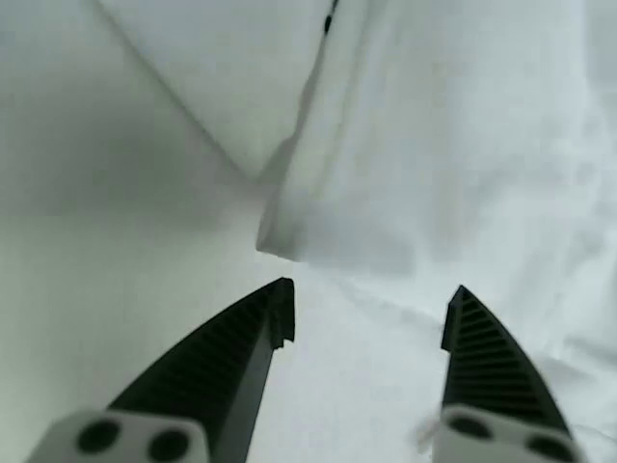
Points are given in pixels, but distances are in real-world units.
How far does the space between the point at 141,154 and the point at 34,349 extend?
3.23 inches

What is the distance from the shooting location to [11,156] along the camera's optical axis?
136 mm

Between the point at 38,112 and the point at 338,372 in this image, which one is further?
the point at 338,372

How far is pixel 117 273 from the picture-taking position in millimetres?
149

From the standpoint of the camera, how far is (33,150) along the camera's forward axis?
13.6 cm

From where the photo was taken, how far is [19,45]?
12.7 centimetres

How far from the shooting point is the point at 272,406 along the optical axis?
0.552ft

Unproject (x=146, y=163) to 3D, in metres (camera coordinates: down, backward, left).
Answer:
(-0.022, -0.139, 0.055)

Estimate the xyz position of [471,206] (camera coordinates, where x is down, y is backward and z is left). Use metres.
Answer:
(-0.009, -0.156, -0.055)

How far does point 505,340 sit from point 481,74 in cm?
8.7

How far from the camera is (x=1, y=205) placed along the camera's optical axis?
14.0 cm

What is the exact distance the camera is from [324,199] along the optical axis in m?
0.148

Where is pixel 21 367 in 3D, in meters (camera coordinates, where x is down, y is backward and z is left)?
(0.049, -0.157, 0.107)

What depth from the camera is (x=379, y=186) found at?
15.0 centimetres

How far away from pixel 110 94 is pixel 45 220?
0.154 ft

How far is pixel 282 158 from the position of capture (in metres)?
0.143

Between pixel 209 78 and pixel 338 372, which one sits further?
pixel 338 372

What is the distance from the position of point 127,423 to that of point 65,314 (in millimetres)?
96

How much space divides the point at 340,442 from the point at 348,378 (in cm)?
2.9

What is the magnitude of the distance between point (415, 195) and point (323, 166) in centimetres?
3.4
